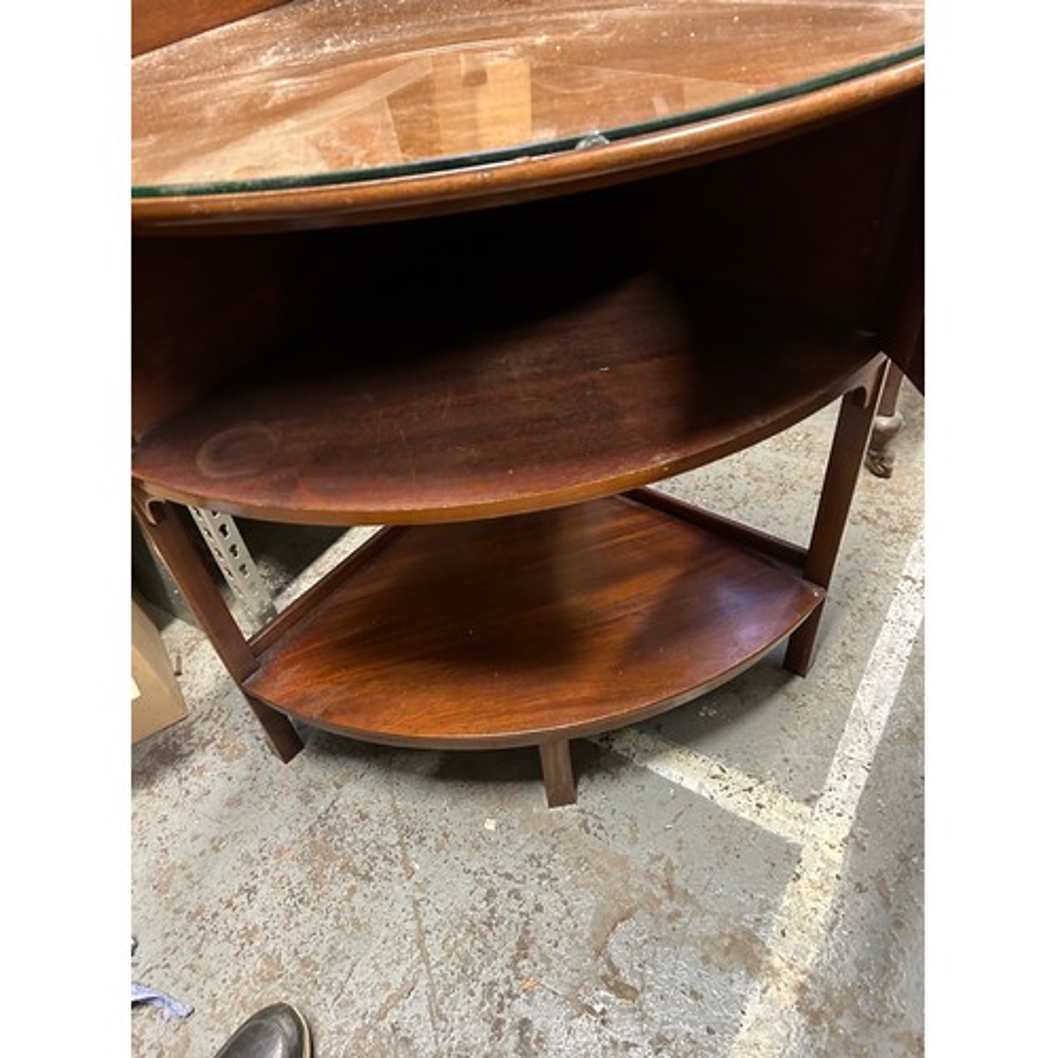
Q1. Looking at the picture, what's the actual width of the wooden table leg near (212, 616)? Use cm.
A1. 3.4 cm

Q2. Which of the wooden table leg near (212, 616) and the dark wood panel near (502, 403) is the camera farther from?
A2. the wooden table leg

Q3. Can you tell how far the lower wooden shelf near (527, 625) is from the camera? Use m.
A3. 1.011 m

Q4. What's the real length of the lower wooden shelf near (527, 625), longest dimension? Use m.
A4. 0.665 m

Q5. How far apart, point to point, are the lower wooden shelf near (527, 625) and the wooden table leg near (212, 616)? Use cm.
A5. 34.2 cm

